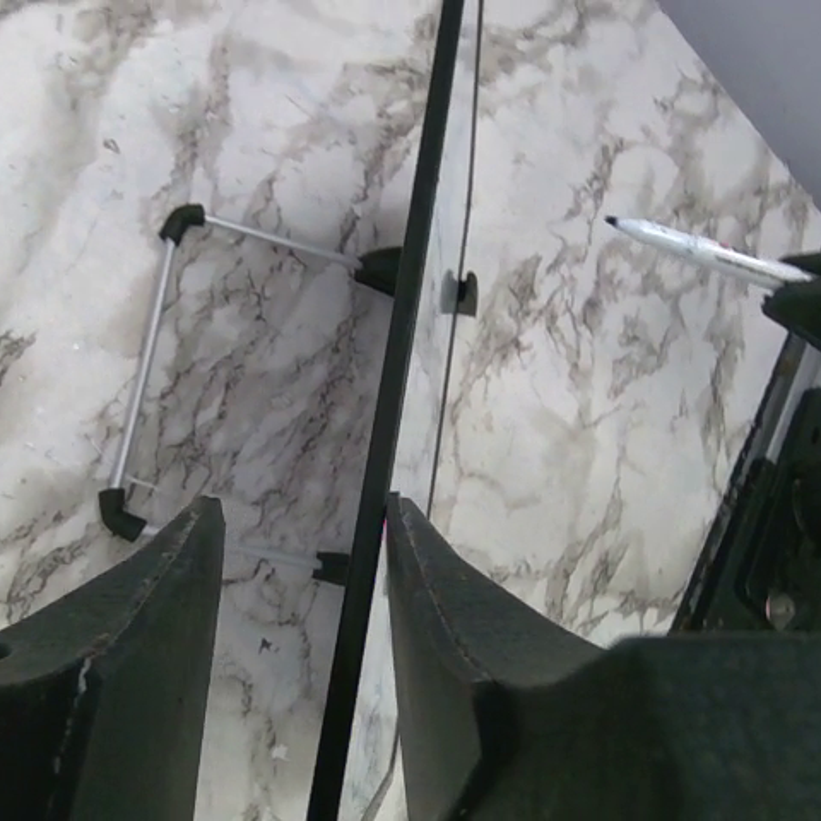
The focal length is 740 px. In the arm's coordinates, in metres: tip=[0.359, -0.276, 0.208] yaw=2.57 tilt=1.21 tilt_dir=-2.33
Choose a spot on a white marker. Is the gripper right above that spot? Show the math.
White marker: at (761, 272)
Going straight down, the gripper lands at: (122, 583)
Gap right in the image ~ 0.189 m
Gap up in the image ~ 0.105 m
Image right, in the arm's axes = (cos(yaw), sin(yaw)) = (cos(2.57), sin(2.57)) = (-0.841, 0.541)
Image up, in the arm's axes = (-sin(yaw), cos(yaw)) = (-0.541, -0.841)
Move = gap right * image right + gap up * image up = 0.189 * (-0.841, 0.541) + 0.105 * (-0.541, -0.841) = (-0.216, 0.014) m
Goal = tip + move = (0.359, -0.276) + (-0.216, 0.014) = (0.143, -0.262) m
Length of the move = sqrt((-0.216)**2 + 0.014**2) = 0.216 m
Lined up (within 0.02 m)? 0.216 >= 0.02, so no
